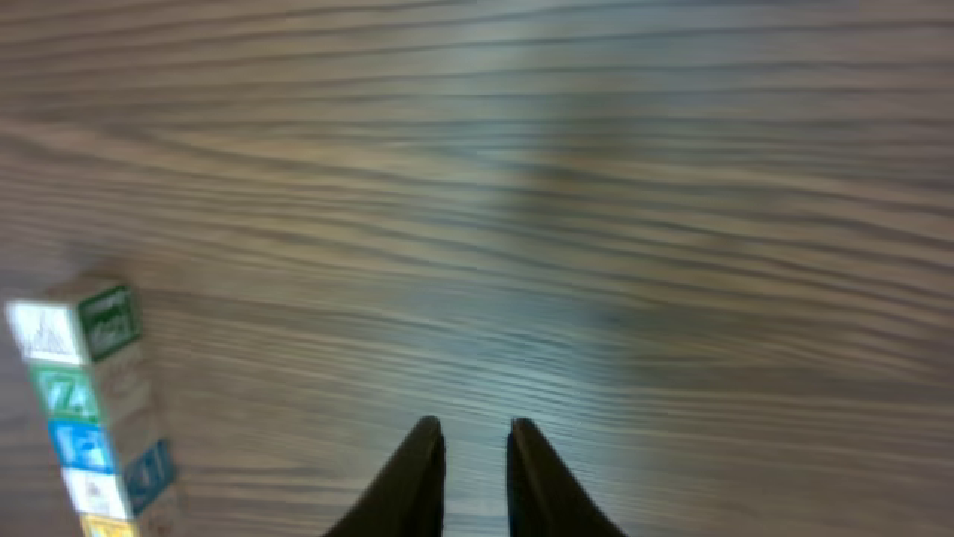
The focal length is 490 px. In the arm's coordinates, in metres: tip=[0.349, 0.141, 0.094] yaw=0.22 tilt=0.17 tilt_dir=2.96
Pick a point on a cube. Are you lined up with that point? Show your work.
Cube: pixel (75, 325)
Going straight down, the gripper lands at: (514, 265)
Offset right in the picture ≈ -0.184 m
Offset up in the picture ≈ -0.031 m
Picture right, in the arm's axes = (cos(yaw), sin(yaw)) = (cos(0.22), sin(0.22)) = (0.976, 0.218)
Picture up, in the arm's axes = (-sin(yaw), cos(yaw)) = (-0.218, 0.976)
Move = offset right * picture right + offset up * picture up = -0.184 * (0.976, 0.218) + (-0.031) * (-0.218, 0.976) = (-0.173, -0.070) m
Target = tip + move = (0.349, 0.141) + (-0.173, -0.070) = (0.176, 0.071) m
Distance to move = sqrt((-0.173)^2 + (-0.070)^2) = 0.187 m
Lined up (within 0.02 m)? 0.187 >= 0.02, so no
